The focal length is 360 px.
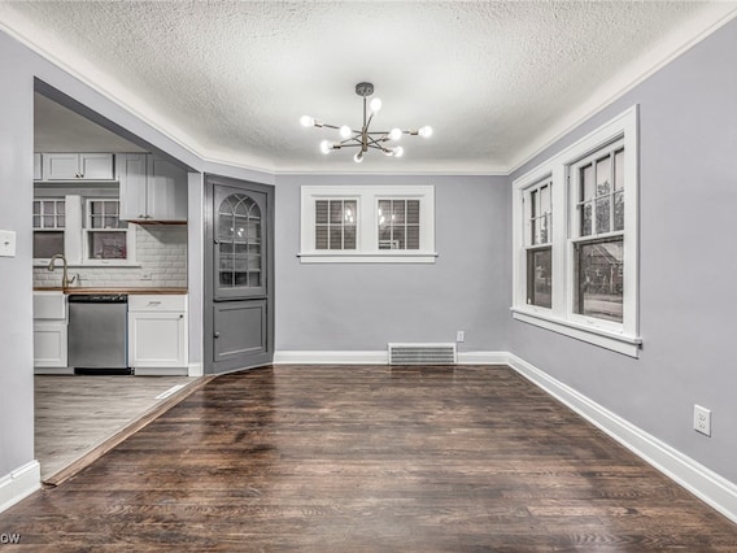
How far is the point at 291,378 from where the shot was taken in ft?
12.7

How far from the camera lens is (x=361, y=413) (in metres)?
2.93

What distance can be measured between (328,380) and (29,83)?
10.4 ft

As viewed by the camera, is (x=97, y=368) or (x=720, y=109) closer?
(x=720, y=109)

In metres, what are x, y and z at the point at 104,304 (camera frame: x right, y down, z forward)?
(-2.87, 0.30, 3.85)

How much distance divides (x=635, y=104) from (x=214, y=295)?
4.05 metres

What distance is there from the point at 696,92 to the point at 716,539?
215 centimetres

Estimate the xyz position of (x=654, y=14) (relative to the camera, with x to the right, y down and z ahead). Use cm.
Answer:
(150, -137, 190)

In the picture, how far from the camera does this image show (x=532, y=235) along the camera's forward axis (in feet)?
13.4

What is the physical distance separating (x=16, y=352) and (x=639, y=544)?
10.1ft

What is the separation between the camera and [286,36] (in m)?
2.05

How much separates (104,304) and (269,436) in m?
2.68

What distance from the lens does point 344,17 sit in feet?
6.20

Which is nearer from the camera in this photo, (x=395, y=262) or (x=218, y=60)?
(x=218, y=60)

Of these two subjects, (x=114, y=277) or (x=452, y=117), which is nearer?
(x=452, y=117)

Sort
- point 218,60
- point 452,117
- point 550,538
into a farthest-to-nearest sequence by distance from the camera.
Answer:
point 452,117 → point 218,60 → point 550,538

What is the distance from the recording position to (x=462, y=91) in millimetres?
2695

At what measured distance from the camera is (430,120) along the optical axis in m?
3.20

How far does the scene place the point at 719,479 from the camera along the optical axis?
179 cm

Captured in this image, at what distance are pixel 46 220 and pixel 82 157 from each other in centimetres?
107

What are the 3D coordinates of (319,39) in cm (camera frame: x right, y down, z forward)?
(-28, -137, 206)

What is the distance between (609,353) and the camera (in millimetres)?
2609

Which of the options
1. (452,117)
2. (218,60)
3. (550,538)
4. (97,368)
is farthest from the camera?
(97,368)
